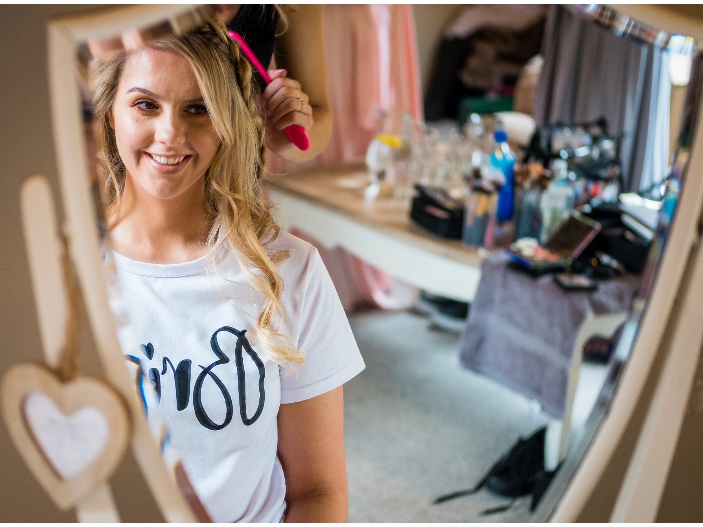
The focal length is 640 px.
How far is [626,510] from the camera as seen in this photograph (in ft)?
1.55

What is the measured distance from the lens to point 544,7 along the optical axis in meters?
3.85

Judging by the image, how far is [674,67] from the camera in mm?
604

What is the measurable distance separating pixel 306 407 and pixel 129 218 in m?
0.24

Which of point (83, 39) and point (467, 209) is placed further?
point (467, 209)

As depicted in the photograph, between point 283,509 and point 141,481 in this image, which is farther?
point 283,509

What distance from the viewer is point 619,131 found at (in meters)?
2.59

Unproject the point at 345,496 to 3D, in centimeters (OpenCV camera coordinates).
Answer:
(-1, 21, 59)

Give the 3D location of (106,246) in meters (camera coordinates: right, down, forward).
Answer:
(-0.14, -0.01, 0.37)

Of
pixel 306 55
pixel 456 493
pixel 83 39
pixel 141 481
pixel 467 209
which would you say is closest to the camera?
pixel 83 39

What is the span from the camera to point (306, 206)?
4.09ft

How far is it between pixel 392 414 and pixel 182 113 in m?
0.71

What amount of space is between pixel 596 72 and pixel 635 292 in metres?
2.59

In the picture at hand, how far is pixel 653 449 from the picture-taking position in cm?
46

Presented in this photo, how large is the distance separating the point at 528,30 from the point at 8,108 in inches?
181

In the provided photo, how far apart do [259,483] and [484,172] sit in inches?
54.0

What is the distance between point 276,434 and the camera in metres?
0.58

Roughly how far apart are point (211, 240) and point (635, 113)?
2300 millimetres

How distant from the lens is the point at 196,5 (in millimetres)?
351

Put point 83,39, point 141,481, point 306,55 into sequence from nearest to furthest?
point 83,39 → point 141,481 → point 306,55

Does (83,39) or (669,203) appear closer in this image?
(83,39)

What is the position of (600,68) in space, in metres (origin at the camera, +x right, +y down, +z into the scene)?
(1.06, -0.83, 2.71)

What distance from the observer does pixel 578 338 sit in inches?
56.3
